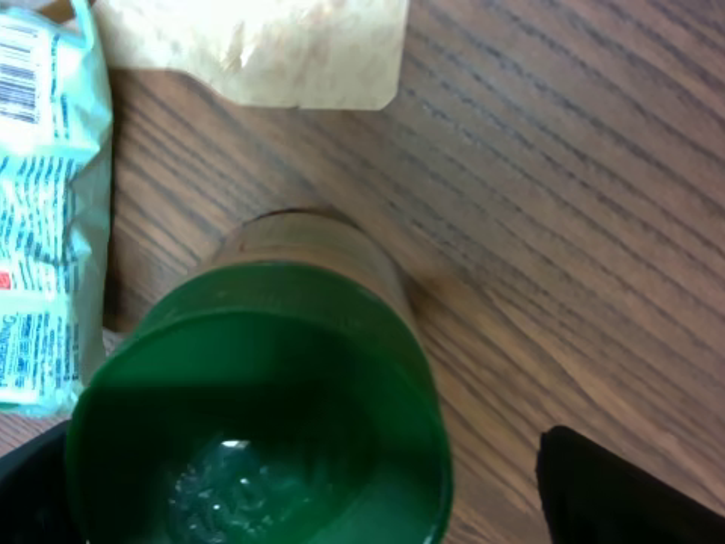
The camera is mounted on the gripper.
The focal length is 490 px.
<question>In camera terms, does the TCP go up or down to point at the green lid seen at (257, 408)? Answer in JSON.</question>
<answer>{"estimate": "up"}</answer>
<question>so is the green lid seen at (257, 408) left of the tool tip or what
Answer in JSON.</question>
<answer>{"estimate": true}</answer>
